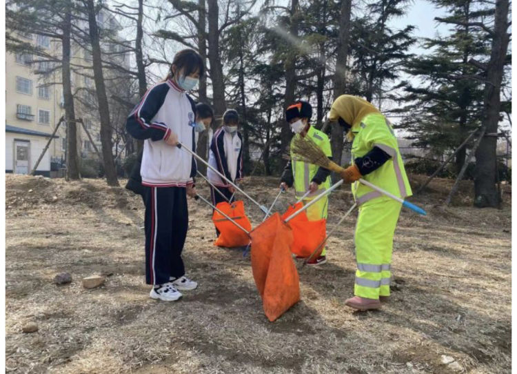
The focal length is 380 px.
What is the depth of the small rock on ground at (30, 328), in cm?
229.1
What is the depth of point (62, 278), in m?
3.17
